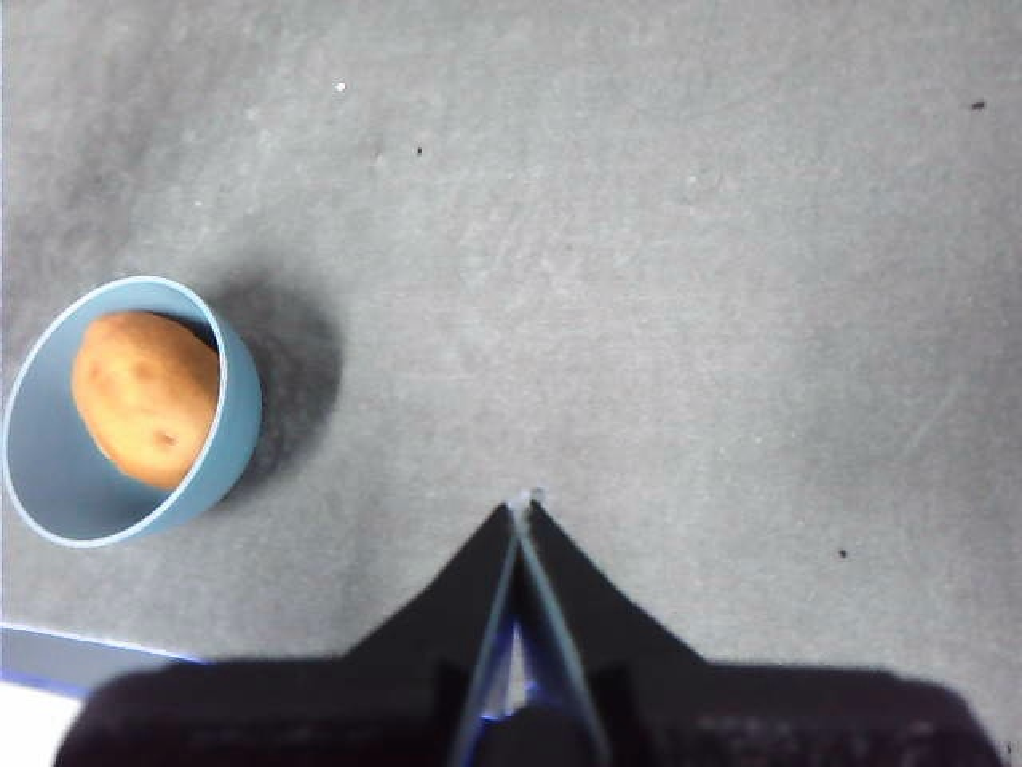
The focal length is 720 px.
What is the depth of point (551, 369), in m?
0.317
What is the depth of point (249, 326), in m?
0.372
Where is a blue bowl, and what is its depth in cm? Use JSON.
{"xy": [72, 496], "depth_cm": 33.2}
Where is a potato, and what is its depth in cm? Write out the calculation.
Position in the image: (144, 376)
Endpoints: (117, 464), (169, 319)
Size in pixels = √((169 − 117)² + (464 − 319)²) = 154 px
Actual size ≈ 6.6 cm
Depth = focal length × actual size / size in pixels = 720 × 6.6 / 154 = 30.9 cm
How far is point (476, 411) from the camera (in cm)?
32.2
